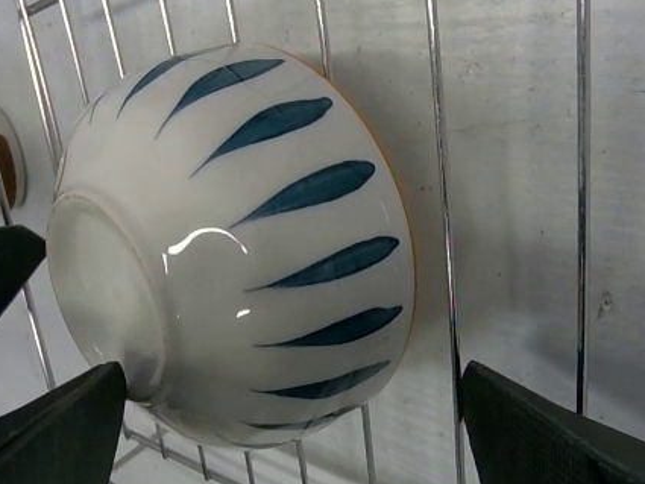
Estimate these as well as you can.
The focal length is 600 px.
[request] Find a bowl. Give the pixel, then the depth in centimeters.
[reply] (254, 234), 11.7 centimetres
